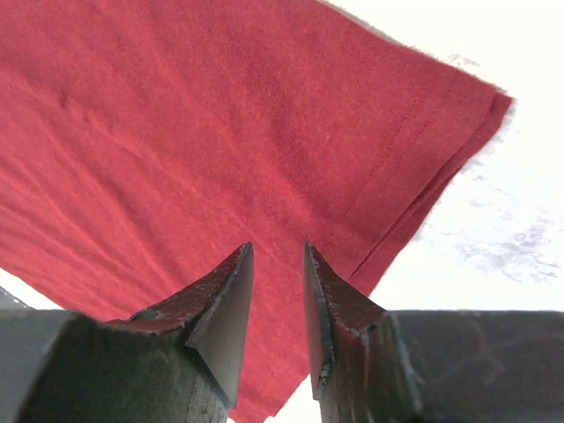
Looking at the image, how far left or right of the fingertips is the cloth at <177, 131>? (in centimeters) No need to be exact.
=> Left: 6 centimeters
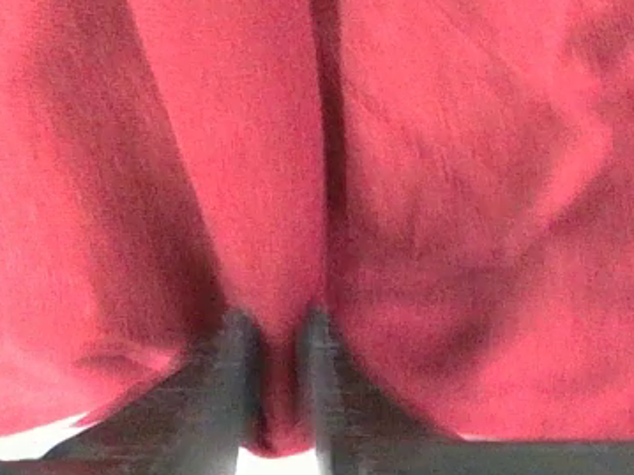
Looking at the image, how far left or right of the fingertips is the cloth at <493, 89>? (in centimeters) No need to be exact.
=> Right: 4 centimeters
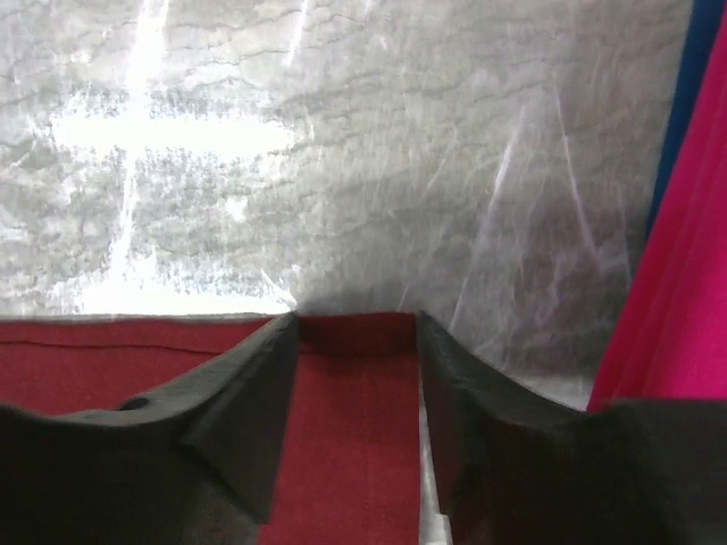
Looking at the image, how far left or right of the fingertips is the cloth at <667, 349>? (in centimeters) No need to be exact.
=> Right: 7 centimeters
